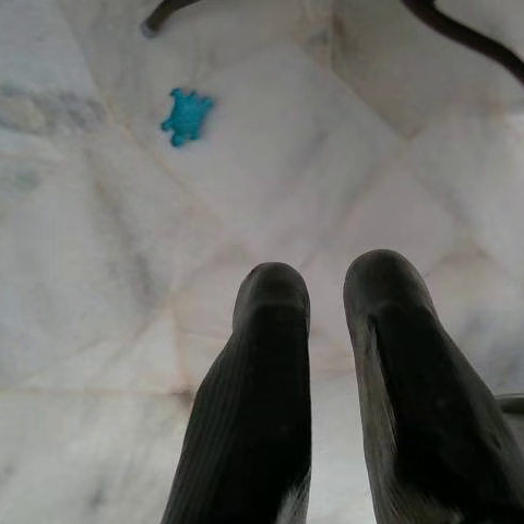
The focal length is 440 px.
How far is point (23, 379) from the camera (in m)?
0.722
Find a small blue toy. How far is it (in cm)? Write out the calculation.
Position in the image: (186, 120)
Opposite edges: (173, 145), (194, 92)
Size in pixels = sqrt((194 - 173)^2 + (145 - 92)^2) = 57 px
Actual size: about 8.9 cm
Distance from the camera = focal length * actual size / size in pixels = 440 * 8.9 / 57 = 68.7 cm
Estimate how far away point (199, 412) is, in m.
0.069
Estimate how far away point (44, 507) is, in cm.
70.7
